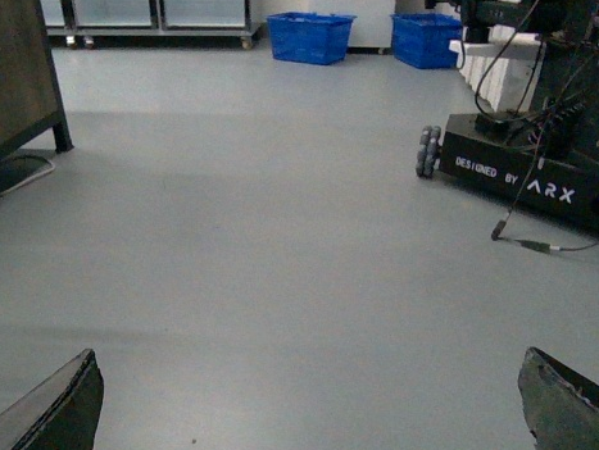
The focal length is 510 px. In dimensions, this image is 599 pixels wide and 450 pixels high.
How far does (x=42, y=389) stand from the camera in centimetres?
7.8

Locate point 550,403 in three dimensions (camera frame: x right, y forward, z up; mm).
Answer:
(43, 91, -31)

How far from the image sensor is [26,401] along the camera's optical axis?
0.244 feet

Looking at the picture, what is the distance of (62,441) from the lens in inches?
3.07

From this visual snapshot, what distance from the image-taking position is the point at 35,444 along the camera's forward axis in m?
0.070

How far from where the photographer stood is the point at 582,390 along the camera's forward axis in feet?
0.290

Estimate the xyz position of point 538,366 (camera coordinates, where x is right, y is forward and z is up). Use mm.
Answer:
(45, 98, -27)

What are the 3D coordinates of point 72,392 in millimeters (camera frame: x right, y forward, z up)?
(-38, 81, -28)

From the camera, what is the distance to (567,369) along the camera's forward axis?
0.095m

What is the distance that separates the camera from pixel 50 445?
74 mm

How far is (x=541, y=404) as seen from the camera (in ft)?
0.307

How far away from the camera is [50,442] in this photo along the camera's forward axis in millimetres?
74
